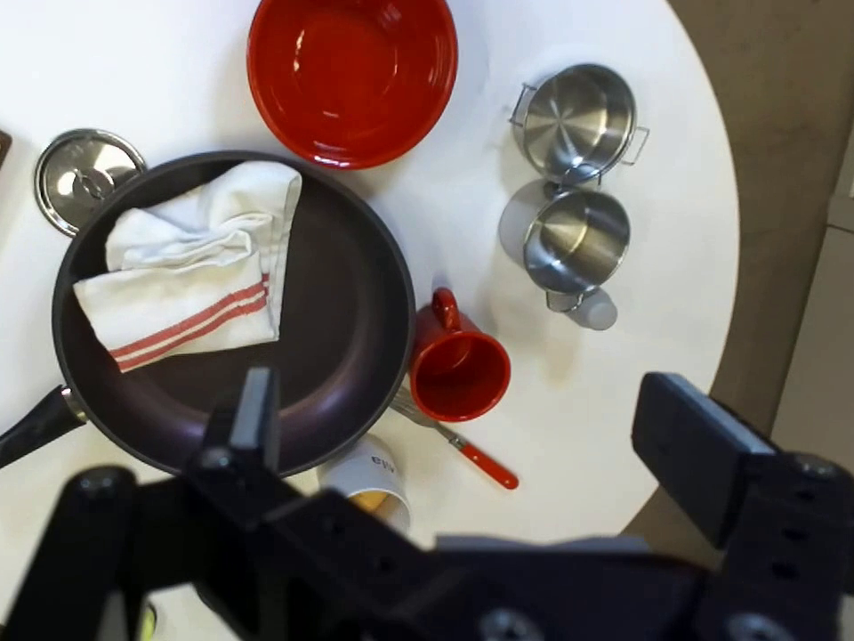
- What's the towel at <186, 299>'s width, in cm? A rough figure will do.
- ~18 centimetres
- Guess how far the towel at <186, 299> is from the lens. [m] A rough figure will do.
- ~0.56 metres
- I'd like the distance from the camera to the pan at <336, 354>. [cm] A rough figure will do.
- ~63 centimetres
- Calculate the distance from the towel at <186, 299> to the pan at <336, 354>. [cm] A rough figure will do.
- ~15 centimetres
